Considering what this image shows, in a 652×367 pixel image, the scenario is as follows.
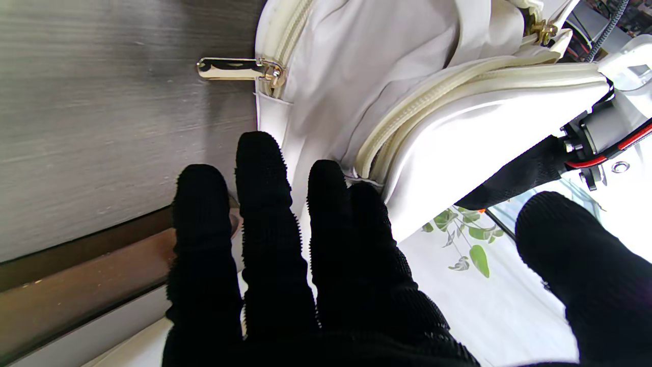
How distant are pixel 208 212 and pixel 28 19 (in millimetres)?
73

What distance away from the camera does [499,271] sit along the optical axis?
2.679ft

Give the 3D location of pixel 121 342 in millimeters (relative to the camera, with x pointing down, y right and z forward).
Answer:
(206, -269, 350)

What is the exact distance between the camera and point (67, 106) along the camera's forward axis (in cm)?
10.1

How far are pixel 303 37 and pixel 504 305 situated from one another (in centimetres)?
86.5

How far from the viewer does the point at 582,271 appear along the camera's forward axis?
0.061m

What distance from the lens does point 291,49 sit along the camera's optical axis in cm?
13.1

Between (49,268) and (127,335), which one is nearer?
(49,268)

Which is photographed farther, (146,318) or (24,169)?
(146,318)

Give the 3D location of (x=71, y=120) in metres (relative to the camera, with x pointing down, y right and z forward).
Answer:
(-0.023, -0.101, 0.106)

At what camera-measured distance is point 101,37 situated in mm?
92

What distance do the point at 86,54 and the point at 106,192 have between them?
8.3 cm

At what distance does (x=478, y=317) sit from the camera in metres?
0.671

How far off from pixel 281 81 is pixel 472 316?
0.740m

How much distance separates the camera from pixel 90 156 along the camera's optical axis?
124 mm

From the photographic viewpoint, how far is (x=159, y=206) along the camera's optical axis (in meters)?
0.187

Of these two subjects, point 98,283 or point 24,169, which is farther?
point 98,283

